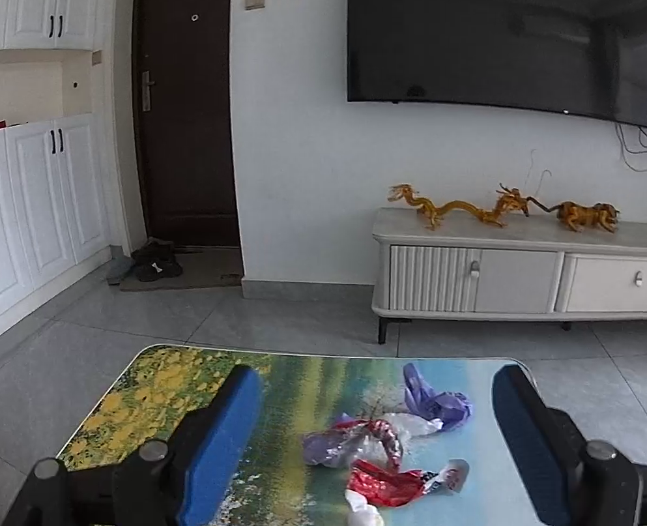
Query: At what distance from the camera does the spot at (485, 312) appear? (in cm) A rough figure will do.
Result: Approximately 125 centimeters
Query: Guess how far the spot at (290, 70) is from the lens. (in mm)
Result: Approximately 1370 millimeters
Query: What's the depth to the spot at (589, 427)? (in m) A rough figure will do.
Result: Approximately 0.86 meters
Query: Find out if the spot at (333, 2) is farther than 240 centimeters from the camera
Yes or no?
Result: No
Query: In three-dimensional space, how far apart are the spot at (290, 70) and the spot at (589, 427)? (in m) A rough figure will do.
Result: Approximately 1.55 meters
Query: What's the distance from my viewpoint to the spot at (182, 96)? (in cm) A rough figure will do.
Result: Approximately 211 centimeters
